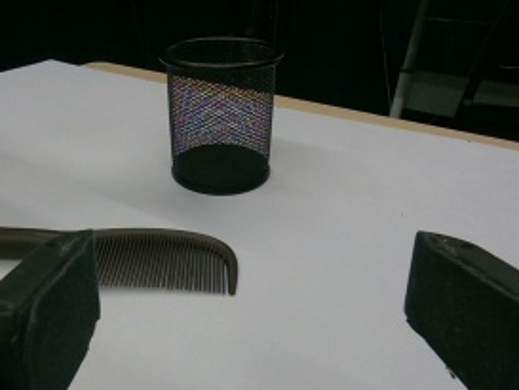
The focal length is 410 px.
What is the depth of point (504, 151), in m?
0.381
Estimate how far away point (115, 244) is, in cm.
25.9
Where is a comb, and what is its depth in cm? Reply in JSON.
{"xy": [168, 259], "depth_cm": 25.4}
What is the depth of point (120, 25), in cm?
149.2
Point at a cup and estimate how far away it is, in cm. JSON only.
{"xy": [221, 69], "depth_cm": 26.1}
